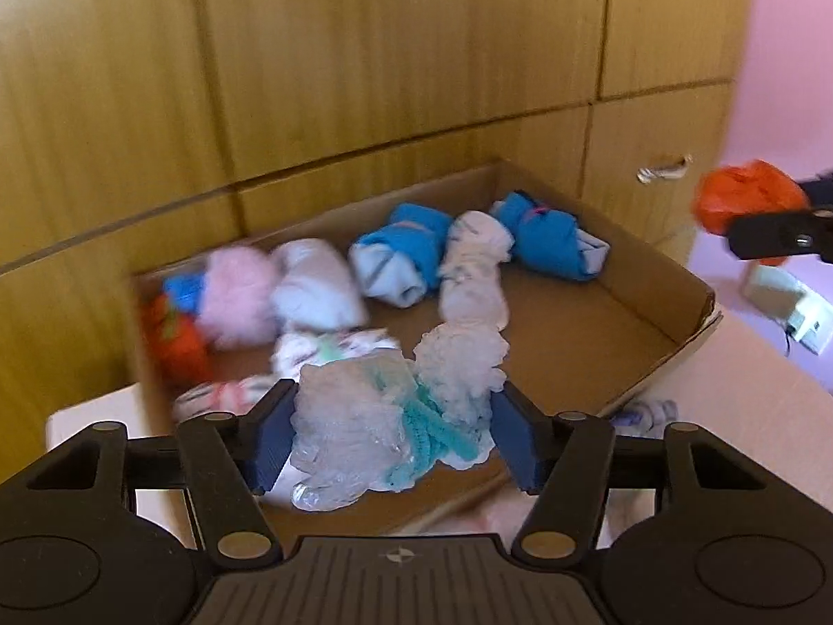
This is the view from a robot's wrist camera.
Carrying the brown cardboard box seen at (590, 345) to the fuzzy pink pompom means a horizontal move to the left in the frame.
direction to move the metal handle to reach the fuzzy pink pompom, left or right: left
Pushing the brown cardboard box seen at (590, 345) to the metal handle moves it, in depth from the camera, farther
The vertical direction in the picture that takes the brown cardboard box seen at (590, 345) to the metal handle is up.
